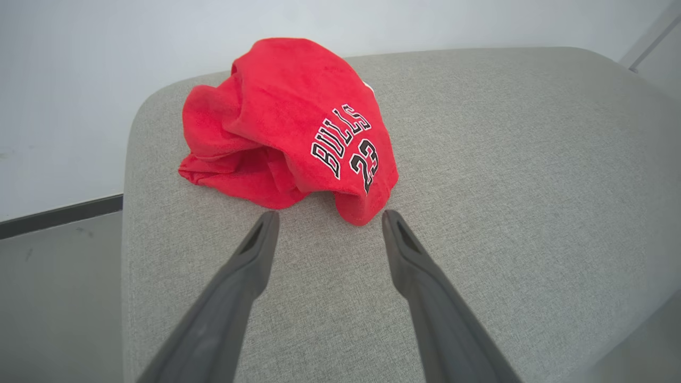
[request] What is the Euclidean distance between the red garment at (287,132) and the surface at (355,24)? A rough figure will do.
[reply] 40 centimeters
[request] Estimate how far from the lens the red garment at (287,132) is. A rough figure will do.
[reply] 14 centimeters
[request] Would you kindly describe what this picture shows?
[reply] A crumpled red cloth item printed with "BULLS 23" lies on a gray fabric surface, with two dark gripper fingers in front of it.
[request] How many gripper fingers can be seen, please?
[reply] There are two gripper fingers in view.
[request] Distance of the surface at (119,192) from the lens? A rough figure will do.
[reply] 58 centimeters
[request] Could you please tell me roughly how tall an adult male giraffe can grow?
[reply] An adult male giraffe can grow to about 5.5 metres tall.
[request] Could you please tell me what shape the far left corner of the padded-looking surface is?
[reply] Smoothly rounded
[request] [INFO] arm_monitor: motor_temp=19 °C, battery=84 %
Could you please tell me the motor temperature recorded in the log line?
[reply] The recorded motor temperature is 19 °C.
